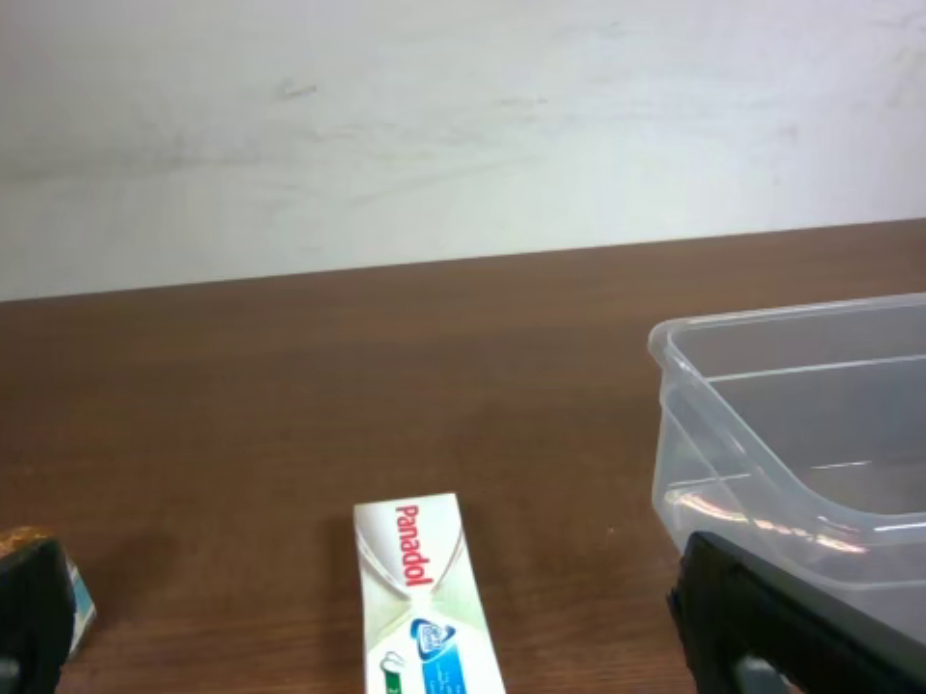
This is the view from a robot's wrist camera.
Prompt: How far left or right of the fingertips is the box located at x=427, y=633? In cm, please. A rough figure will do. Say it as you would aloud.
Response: right: two centimetres

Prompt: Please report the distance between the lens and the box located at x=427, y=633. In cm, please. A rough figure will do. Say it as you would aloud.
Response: twenty-four centimetres

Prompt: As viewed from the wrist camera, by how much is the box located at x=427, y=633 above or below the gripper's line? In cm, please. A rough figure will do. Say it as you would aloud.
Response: down: thirteen centimetres

